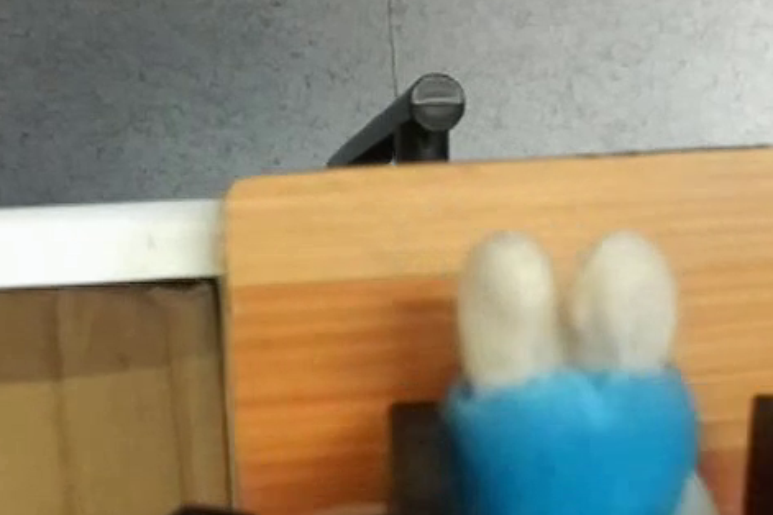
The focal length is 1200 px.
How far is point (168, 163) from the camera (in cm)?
75.6
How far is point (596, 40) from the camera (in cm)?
79.4
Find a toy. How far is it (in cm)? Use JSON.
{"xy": [590, 512], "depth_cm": 15.9}
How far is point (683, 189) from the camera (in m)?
0.189
